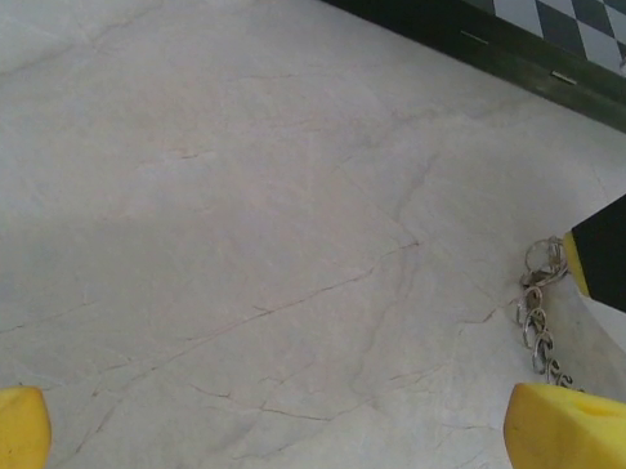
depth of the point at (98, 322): 185 mm.
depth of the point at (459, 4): 318 mm.
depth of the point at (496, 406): 254 mm.
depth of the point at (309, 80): 287 mm.
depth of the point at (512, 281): 294 mm.
